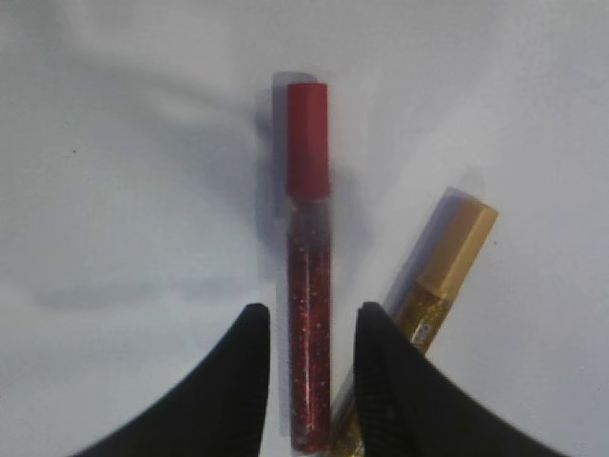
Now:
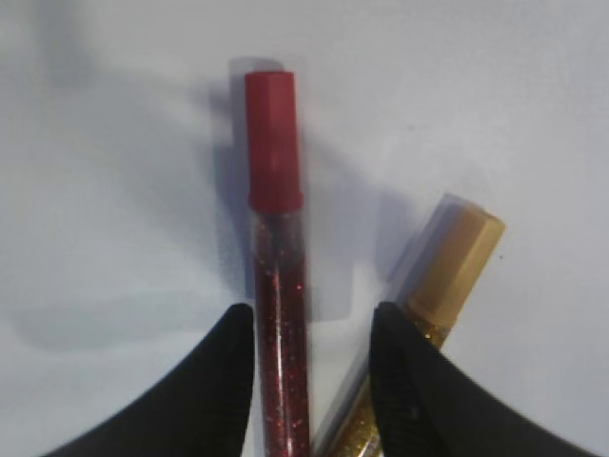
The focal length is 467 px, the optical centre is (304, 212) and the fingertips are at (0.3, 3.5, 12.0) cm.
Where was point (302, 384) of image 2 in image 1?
[326, 348]
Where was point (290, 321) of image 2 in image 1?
[318, 291]
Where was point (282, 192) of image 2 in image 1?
[314, 182]
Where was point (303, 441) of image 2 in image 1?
[324, 401]
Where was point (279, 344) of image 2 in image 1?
[307, 312]
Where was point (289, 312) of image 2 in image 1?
[317, 284]
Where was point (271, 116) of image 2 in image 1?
[308, 120]
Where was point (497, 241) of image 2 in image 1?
[492, 225]
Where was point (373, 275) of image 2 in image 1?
[388, 253]
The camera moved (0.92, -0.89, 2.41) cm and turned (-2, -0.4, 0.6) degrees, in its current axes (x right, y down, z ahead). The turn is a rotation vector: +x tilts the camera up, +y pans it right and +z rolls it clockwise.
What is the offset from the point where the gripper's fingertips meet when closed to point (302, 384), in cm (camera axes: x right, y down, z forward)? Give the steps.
Match in image 1: (326, 348)
Lens distortion: small
With the camera's turn undone = (326, 348) rotated by (2, 0.4, -0.6) degrees = (330, 330)
Shift in y = 330 - 384 = -54 px
Pixels from centre = 330 - 212 = 118 px
Depth = (focal length * move down - pixels from centre * move ahead) / shift = (467 * (-0.89) - 118 * 2.41) / (-54) = (-415.63 - 284.38) / (-54) = -700.01 / (-54) = 13.0 cm
Right of the camera = (x - centre x) * depth / focal length = (302 - 304) * 13.0 / 467 = -0.1 cm
Down from the camera = (y - centre y) * depth / focal length = (384 - 212) * 13.0 / 467 = 4.8 cm
From the fingertips = (right, down, depth) - fingertips = (-0.1, 4.8, 13.0) - (0.3, 3.5, 12.0) = (-0.4, 1.3, 1.0) cm
Is that point where the fingertips would close? maybe
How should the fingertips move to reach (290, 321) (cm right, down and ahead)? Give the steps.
Match in image 1: (318, 291)
Lens distortion: small
With the camera's turn undone = (318, 291) rotated by (2, 0.4, -0.6) degrees = (322, 274)
Shift in y = 274 - 321 = -47 px
Pixels from centre = 274 - 212 = 62 px
Depth = (focal length * move down - pixels from centre * move ahead) / shift = (467 * (-0.89) - 62 * 2.41) / (-47) = (-415.63 - 149.42) / (-47) = -565.05 / (-47) = 12.0 cm
Right of the camera = (x - centre x) * depth / focal length = (290 - 304) * 12.0 / 467 = -0.4 cm
Down from the camera = (y - centre y) * depth / focal length = (321 - 212) * 12.0 / 467 = 2.8 cm
From the fingertips = (right, down, depth) - fingertips = (-0.4, 2.8, 12.0) - (0.3, 3.5, 12.0) = (-0.7, -0.7, 0.0) cm
Is that point where the fingertips would close? yes
